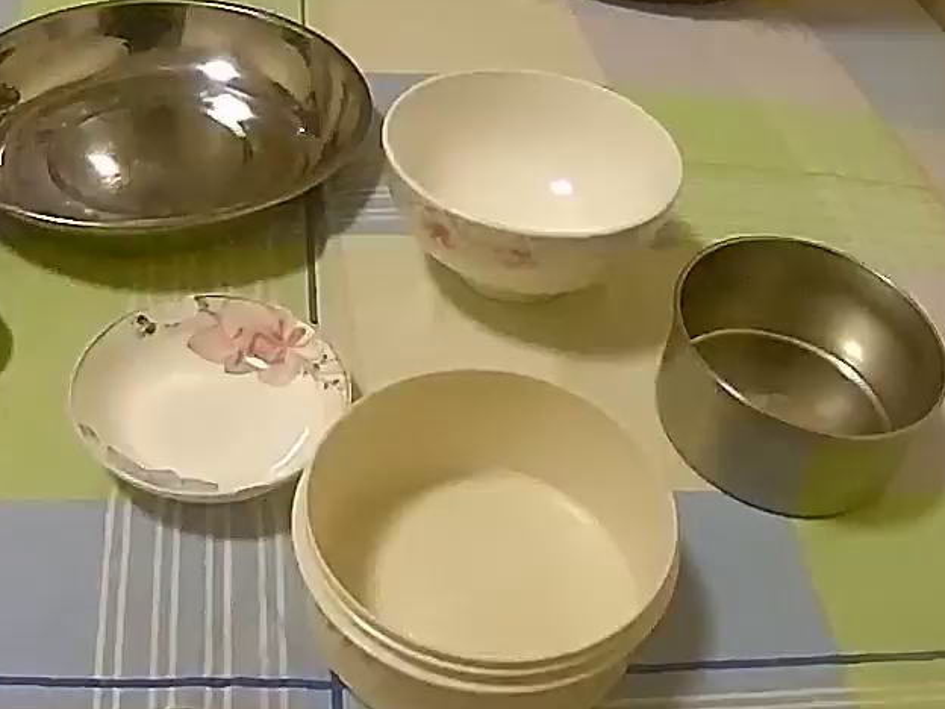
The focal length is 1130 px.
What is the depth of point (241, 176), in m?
0.51
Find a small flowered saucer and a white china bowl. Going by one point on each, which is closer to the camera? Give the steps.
Small flowered saucer: pixel (209, 394), depth ≈ 42.0 cm
White china bowl: pixel (530, 182), depth ≈ 48.4 cm
Depths: 42.0 < 48.4
Closer: small flowered saucer
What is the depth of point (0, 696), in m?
0.33
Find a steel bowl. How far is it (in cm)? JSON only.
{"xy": [807, 374], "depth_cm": 45.2}
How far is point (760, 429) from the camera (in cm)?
38.8
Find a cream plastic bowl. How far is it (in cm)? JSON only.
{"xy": [485, 553], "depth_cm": 36.8}
